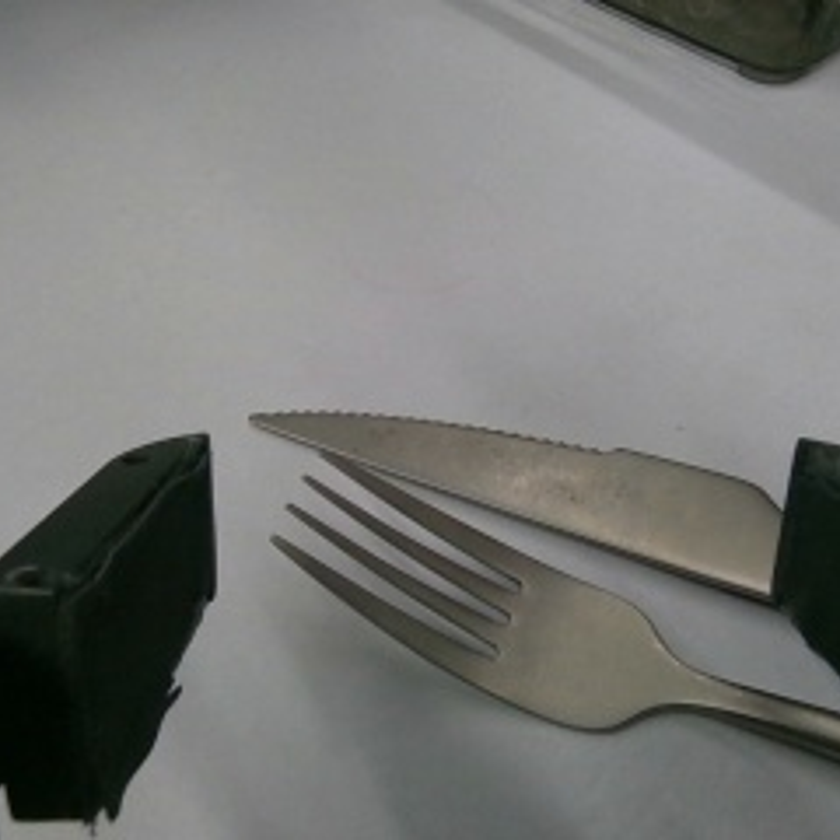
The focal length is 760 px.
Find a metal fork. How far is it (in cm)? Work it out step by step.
Location: (572, 656)
Opposite edges: (562, 722), (623, 600)
Size in pixels = √((623 - 562)² + (722 - 600)²) = 136 px
True size ≈ 2.2 cm
Distance = focal length × true size / size in pixels = 760 × 2.2 / 136 = 12.3 cm
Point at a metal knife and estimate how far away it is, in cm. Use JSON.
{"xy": [691, 519], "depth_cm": 13.0}
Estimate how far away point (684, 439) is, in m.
0.140
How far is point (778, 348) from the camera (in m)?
0.149
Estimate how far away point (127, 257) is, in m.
0.190
